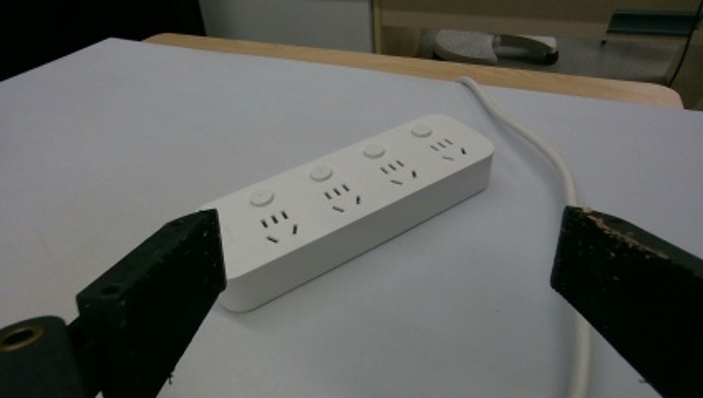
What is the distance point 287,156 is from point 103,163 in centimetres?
17.2

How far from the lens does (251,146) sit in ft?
1.07

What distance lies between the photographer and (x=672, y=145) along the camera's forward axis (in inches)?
10.99

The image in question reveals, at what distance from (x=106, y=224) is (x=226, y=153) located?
10.7 cm

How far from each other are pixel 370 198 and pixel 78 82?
48.8cm

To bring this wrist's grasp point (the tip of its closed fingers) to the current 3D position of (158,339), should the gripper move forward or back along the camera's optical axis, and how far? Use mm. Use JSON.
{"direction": "back", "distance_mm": 45}

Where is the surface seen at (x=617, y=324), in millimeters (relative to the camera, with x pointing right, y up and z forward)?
(56, -26, 75)

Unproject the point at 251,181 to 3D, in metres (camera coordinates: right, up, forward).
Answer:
(-0.080, 0.014, 0.288)

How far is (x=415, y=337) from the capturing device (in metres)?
0.18

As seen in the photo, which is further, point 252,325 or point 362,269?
point 362,269

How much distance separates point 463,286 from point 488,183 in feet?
0.29

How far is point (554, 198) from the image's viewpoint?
0.810ft

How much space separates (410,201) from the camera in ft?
0.72

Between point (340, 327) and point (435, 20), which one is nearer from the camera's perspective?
point (340, 327)

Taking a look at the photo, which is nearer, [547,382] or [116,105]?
[547,382]

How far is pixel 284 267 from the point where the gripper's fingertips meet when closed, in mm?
97

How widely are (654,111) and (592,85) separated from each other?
79mm

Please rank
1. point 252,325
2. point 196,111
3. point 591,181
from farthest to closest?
point 196,111
point 591,181
point 252,325

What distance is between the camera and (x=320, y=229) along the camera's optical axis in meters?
0.20

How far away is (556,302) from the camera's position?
0.19 m

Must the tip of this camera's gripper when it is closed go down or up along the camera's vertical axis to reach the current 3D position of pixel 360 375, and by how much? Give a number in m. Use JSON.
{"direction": "down", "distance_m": 0.077}

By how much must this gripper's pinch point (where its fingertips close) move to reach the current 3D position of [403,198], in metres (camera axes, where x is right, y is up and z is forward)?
(0.023, 0.007, 0.103)

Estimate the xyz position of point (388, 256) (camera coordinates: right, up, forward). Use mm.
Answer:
(23, -35, 221)

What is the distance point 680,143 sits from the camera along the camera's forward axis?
0.28 m

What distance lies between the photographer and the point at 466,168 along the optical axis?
235 mm

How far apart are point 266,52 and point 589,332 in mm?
497

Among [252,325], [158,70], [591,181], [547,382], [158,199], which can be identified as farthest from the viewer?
[158,70]
